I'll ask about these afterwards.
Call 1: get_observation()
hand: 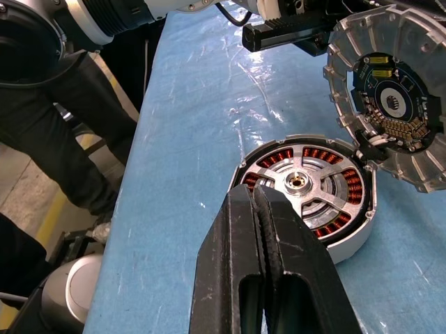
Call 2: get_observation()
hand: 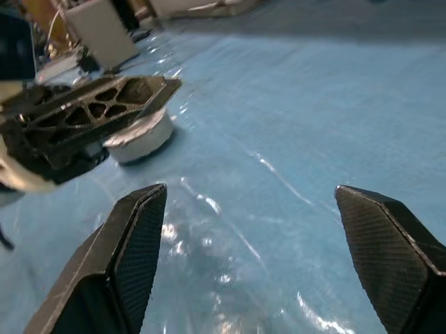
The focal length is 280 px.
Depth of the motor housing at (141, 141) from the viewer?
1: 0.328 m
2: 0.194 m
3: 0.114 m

1

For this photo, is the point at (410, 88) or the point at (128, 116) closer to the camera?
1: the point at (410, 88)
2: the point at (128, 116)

2

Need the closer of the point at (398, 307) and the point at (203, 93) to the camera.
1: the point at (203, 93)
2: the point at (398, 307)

2

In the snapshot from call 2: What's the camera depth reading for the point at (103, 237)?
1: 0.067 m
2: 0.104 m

1

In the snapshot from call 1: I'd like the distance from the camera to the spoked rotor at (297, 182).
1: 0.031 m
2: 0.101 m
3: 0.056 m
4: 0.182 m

4

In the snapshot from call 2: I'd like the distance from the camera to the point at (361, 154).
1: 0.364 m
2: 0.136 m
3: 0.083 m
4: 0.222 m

4

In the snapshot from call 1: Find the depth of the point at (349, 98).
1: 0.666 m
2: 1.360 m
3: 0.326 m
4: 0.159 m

4

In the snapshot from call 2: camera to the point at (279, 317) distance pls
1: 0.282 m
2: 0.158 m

2

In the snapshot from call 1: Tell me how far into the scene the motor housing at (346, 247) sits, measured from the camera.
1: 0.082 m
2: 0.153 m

2

